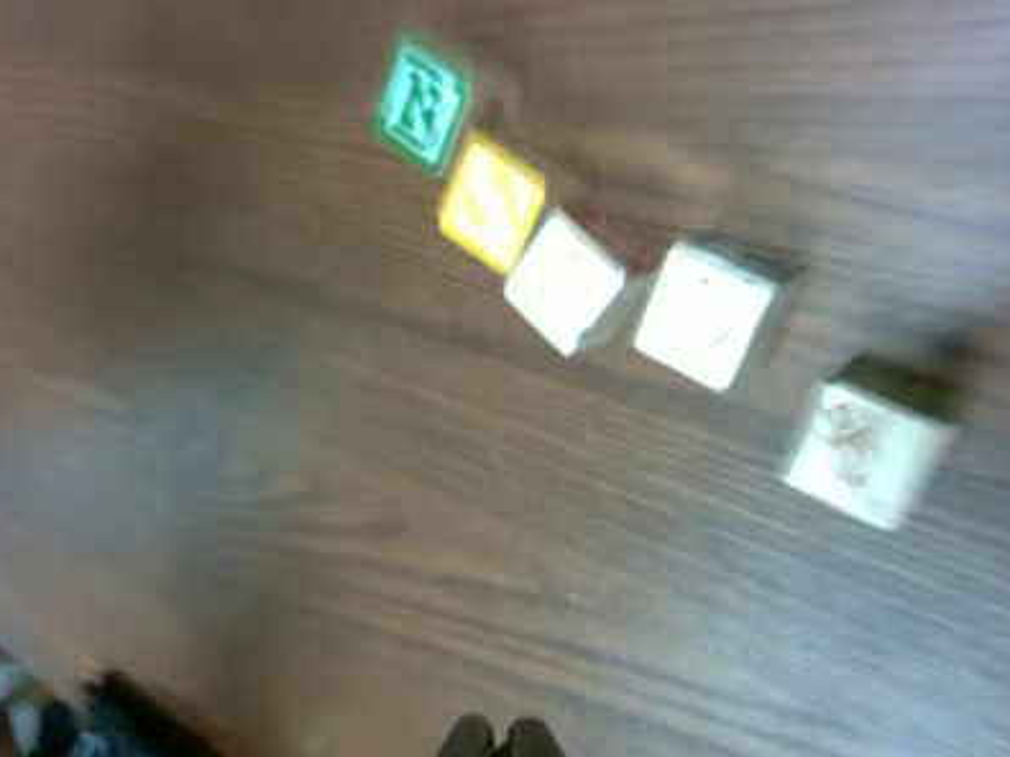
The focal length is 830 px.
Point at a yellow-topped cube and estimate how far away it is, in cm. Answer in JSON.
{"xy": [494, 187], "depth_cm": 24.8}
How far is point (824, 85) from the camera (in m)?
0.217
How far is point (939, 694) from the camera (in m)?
0.245
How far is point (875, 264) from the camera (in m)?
0.222
